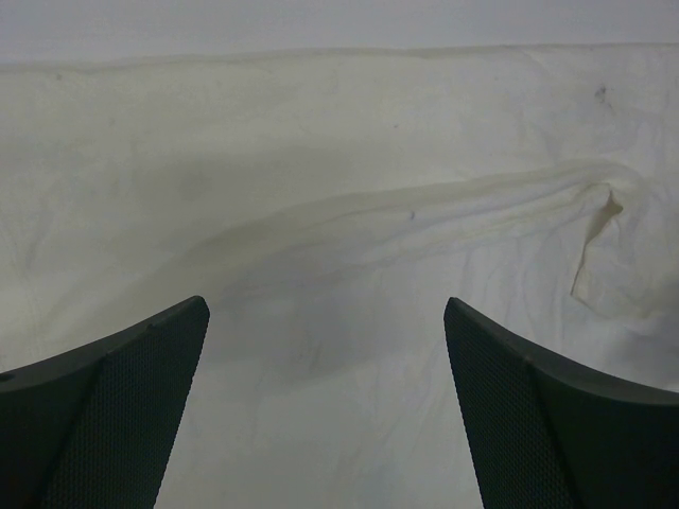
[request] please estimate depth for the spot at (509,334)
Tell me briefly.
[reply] 10.9 cm from the camera.
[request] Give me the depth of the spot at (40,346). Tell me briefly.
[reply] Close to 20.7 cm.
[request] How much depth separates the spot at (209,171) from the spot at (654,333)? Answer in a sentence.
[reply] It's 14.4 cm farther away.
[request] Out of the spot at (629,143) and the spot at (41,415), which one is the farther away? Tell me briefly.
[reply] Farther: the spot at (629,143)
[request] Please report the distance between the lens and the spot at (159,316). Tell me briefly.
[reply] Estimated at 12.2 cm.
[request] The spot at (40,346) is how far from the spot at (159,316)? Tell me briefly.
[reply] Around 13.2 cm, point to point.
